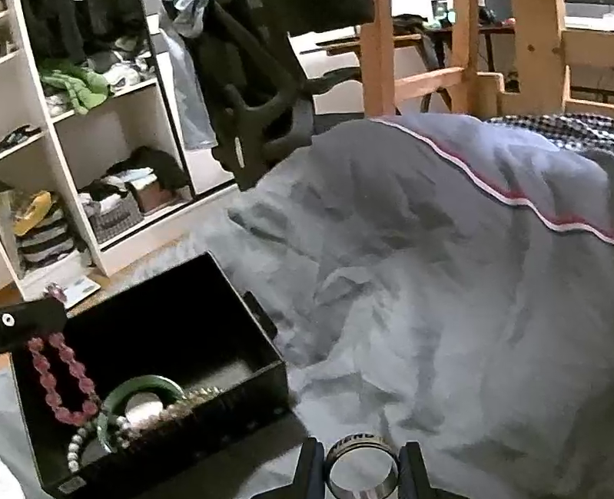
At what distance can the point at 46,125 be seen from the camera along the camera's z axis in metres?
1.760

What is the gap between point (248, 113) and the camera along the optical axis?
1.489m

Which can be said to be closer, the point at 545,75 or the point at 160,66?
the point at 545,75

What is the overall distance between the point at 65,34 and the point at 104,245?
3.336 feet

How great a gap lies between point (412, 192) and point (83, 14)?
6.894ft

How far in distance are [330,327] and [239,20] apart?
4.264 ft

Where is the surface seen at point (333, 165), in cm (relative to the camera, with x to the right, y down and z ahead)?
(2.3, -7.7, 43.1)

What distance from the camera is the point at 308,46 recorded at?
2.181m

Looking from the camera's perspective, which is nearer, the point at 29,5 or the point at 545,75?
the point at 545,75

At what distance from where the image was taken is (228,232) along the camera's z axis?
0.419 m

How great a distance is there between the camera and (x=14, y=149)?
5.963ft

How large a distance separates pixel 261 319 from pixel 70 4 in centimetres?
212.9

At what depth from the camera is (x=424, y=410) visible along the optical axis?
28.1 centimetres

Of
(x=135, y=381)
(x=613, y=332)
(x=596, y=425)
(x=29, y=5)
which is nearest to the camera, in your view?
(x=596, y=425)

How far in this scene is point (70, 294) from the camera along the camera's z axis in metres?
1.948

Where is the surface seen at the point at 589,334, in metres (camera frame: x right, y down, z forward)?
(0.196, 0.053, 0.286)

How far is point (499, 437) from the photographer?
0.248 metres

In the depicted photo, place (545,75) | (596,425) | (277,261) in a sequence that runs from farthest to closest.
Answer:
1. (545,75)
2. (277,261)
3. (596,425)

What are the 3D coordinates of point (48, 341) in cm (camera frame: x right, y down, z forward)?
(-13.8, 4.2, 22.4)

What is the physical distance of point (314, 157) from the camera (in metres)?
0.439

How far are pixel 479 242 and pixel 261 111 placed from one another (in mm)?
1209

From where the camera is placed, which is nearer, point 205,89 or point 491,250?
point 491,250

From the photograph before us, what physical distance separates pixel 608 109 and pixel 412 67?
68.72 inches
